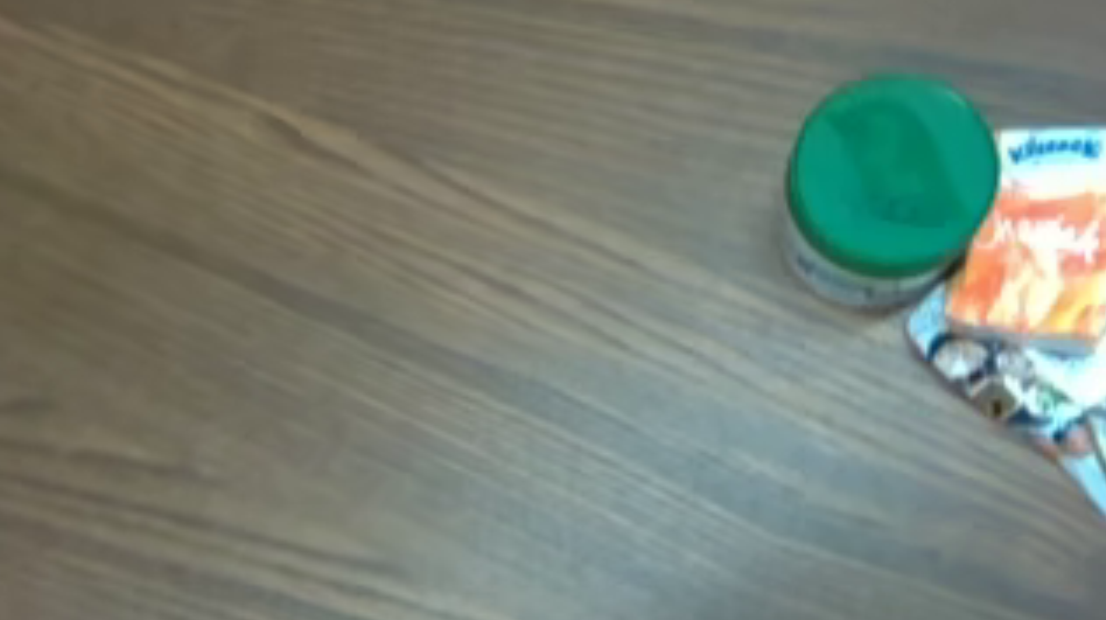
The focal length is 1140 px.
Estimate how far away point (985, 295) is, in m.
0.39
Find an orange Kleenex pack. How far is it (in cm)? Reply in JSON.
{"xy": [1041, 278], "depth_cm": 38.3}
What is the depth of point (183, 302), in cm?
51.0
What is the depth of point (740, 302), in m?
0.45
